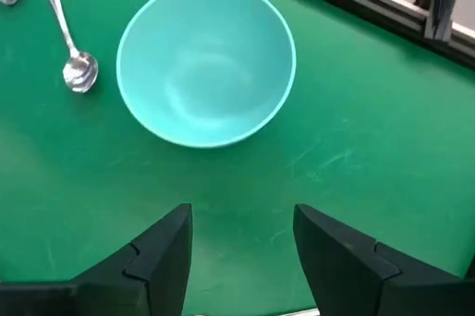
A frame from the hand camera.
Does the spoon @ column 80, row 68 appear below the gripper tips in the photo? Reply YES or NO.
NO
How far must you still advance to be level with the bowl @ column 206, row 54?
0.219 m
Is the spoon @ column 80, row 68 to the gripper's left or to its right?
left
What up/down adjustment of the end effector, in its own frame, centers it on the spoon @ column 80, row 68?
0.040 m up
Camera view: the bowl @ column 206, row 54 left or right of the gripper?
left
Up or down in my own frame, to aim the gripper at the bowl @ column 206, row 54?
up
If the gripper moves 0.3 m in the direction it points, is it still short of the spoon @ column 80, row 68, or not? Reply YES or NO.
NO
